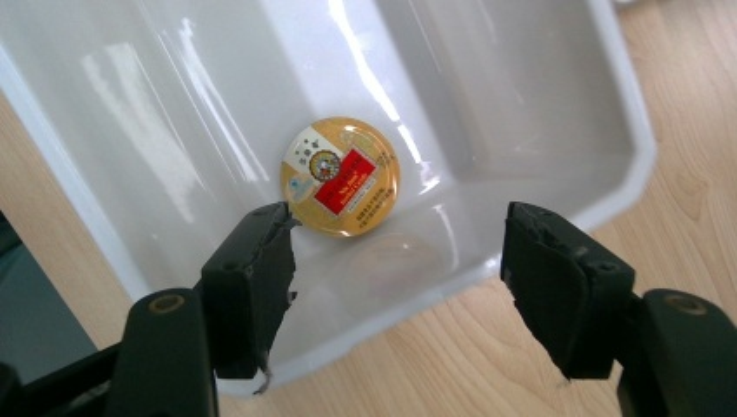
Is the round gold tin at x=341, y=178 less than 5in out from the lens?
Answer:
No
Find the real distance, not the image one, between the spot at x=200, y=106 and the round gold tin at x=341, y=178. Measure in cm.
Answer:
9.7cm
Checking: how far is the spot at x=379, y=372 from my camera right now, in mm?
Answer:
263mm
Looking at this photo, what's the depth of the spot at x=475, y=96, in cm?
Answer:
24.1cm
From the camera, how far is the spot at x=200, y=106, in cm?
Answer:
23.0cm
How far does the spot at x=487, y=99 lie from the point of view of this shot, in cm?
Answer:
24.0cm
